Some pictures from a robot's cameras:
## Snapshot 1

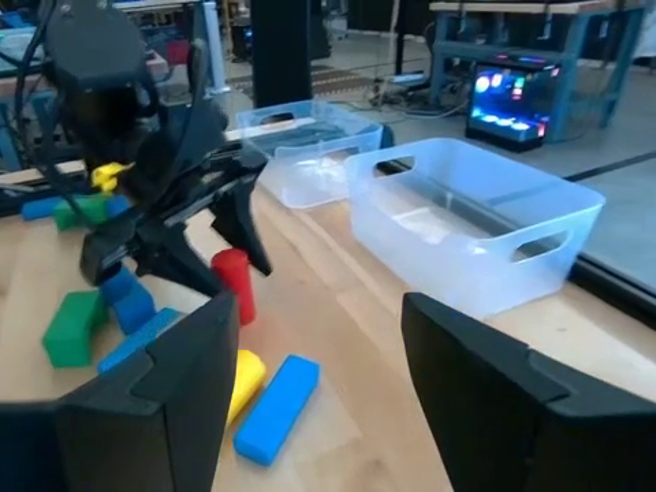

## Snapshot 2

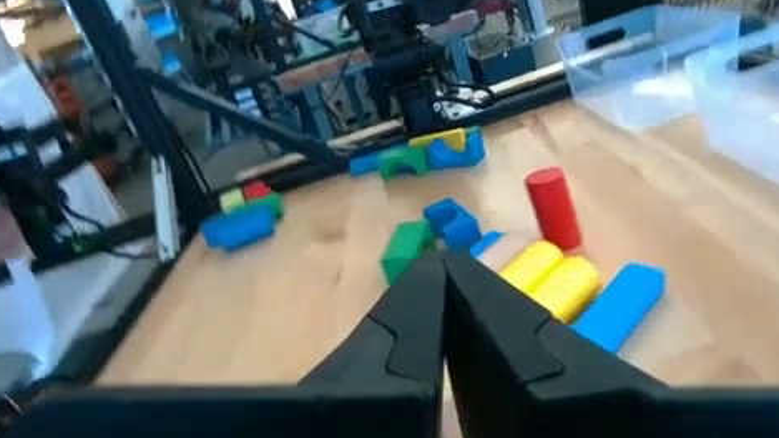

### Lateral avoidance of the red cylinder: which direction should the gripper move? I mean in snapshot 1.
right

